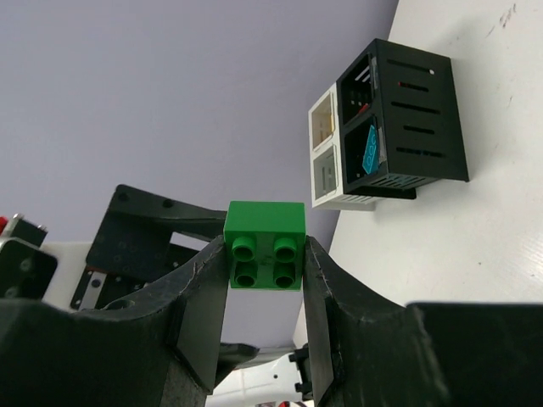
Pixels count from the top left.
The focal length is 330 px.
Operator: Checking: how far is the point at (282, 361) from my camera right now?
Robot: approximately 55.5 cm
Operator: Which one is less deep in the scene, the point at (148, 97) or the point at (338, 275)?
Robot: the point at (338, 275)
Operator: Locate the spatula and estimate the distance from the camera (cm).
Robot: I'd need a view that shows the spatula, and this one doesn't.
